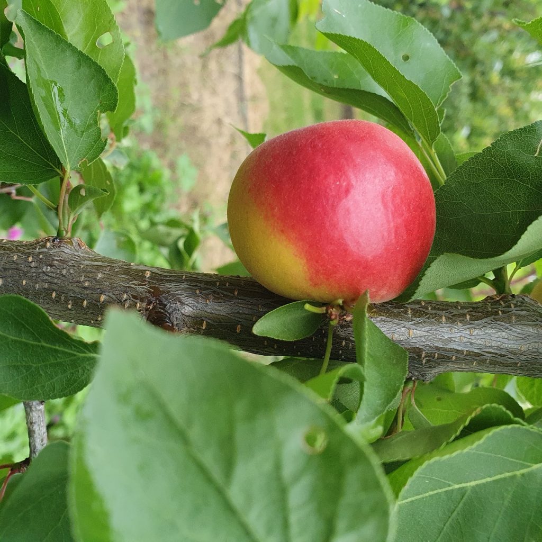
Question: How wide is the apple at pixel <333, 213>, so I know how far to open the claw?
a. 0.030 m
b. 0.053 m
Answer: b. 0.053 m

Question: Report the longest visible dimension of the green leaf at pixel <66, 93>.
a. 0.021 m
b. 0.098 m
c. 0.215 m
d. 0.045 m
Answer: d. 0.045 m

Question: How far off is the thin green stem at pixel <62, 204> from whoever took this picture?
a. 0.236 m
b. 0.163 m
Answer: a. 0.236 m

